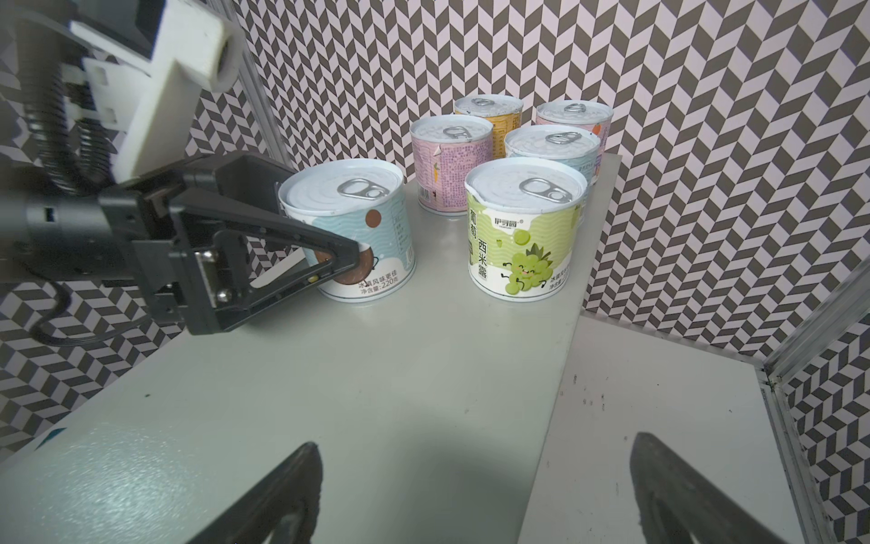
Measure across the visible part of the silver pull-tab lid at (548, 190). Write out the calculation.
Physical size ≈ 3.2 cm
Edge pixels: (521, 181), (572, 198)
Size in the image = √((572 - 521)² + (198 - 181)²) = 54 px
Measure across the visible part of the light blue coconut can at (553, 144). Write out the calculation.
Physical size ≈ 7.2 cm
Edge pixels: (510, 132), (597, 158)
Size in the image = √((597 - 510)² + (158 - 132)²) = 91 px
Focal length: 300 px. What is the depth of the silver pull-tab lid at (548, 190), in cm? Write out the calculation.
Distance from the camera = focal length × physical size / size in the image = 300 × 3.2 / 54 = 17.8 cm
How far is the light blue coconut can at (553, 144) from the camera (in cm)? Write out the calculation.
Distance from the camera = focal length × physical size / size in the image = 300 × 7.2 / 91 = 23.7 cm
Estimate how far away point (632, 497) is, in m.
0.391
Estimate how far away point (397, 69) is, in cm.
54.1
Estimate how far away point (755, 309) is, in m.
0.516
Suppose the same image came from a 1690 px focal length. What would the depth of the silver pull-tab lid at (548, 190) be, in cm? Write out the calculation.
Distance from the camera = focal length × physical size / size in the image = 1690 × 3.2 / 54 = 100.1 cm
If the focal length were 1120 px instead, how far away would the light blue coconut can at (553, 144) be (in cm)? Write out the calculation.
Distance from the camera = focal length × physical size / size in the image = 1120 × 7.2 / 91 = 88.6 cm
